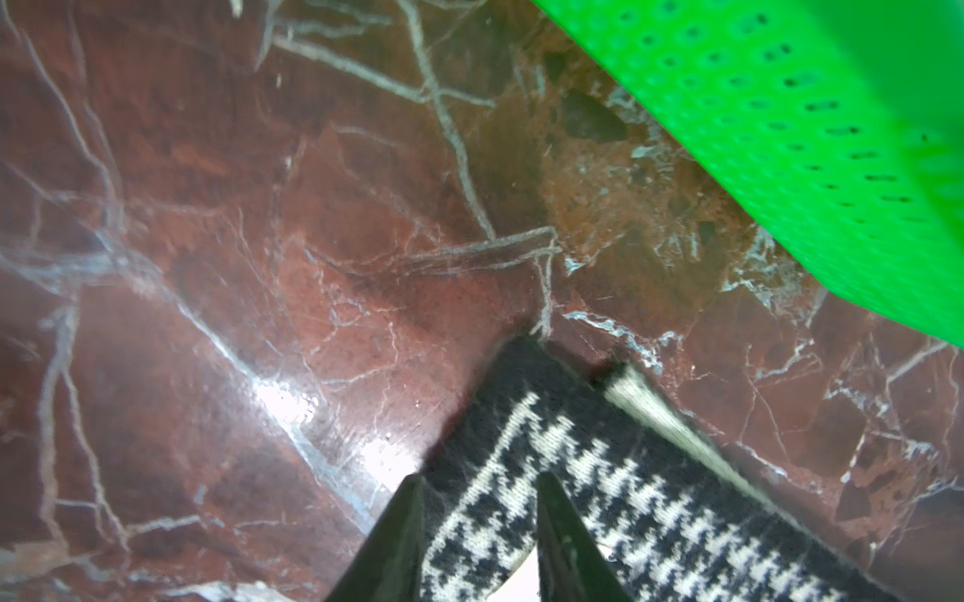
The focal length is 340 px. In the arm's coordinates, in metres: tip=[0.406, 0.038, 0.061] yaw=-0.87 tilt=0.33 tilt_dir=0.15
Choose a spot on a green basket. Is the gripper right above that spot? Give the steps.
Green basket: pixel (808, 95)
Going straight down, the gripper lands at: (460, 406)
Error right in the image ≈ 0.057 m
Error up in the image ≈ 0.091 m
Image right, in the arm's axes = (cos(yaw), sin(yaw)) = (cos(-0.87), sin(-0.87)) = (0.645, -0.764)
Image up, in the arm's axes = (-sin(yaw), cos(yaw)) = (0.764, 0.645)
Move = error right × image right + error up × image up = 0.057 × (0.645, -0.764) + 0.091 × (0.764, 0.645) = (0.106, 0.015) m
New position = tip + move = (0.406, 0.038) + (0.106, 0.015) = (0.512, 0.053) m
Length of the move = √(0.106² + 0.015²) = 0.107 m
Lined up (within 0.02 m)? 0.107 ≥ 0.02, so no
